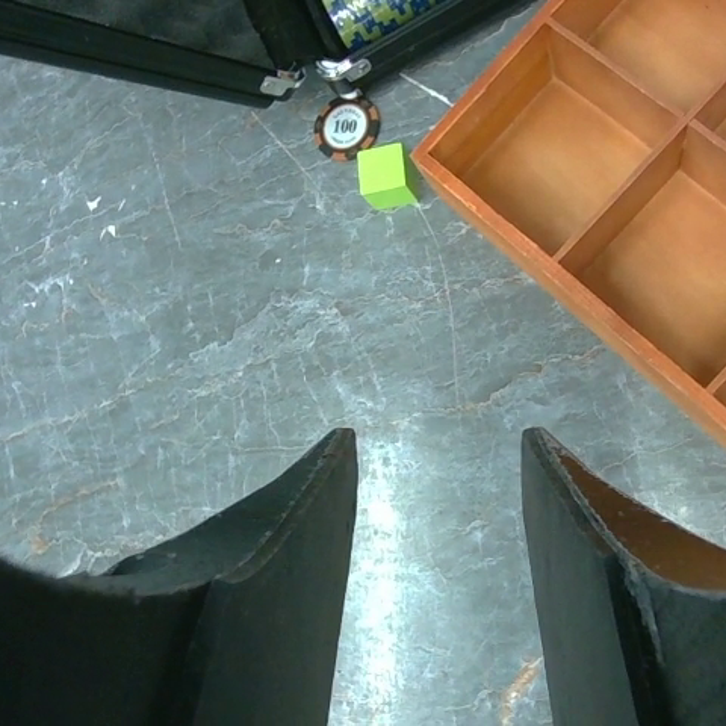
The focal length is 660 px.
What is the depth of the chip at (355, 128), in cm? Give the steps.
Real span: about 3.8 cm
Edges: (314, 131), (378, 127)
Span in the image = sqrt((378 - 314)^2 + (131 - 127)^2) = 64 px
Distance from the camera = focal length * real span / span in the image = 660 * 3.8 / 64 = 39.2 cm
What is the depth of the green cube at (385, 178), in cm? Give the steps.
Real span: about 3.2 cm
Edges: (380, 145), (391, 208)
Span in the image = sqrt((391 - 380)^2 + (208 - 145)^2) = 64 px
Distance from the camera = focal length * real span / span in the image = 660 * 3.2 / 64 = 33.0 cm
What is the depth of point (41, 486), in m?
0.398
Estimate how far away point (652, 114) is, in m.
0.298
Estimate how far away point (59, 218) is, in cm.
42.3
